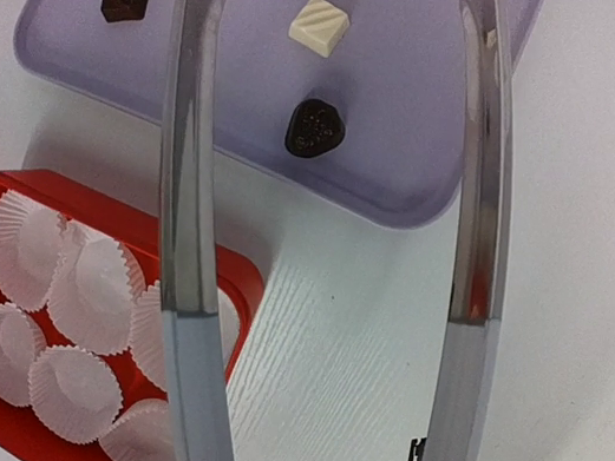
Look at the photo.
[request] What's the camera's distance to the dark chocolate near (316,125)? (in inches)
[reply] 8.0 in.
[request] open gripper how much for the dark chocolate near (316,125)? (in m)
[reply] 0.030 m.
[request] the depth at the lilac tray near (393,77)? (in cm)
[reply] 21.2 cm.
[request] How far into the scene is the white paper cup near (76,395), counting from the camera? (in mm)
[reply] 247 mm.
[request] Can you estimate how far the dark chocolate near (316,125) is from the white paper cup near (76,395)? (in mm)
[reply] 247 mm.
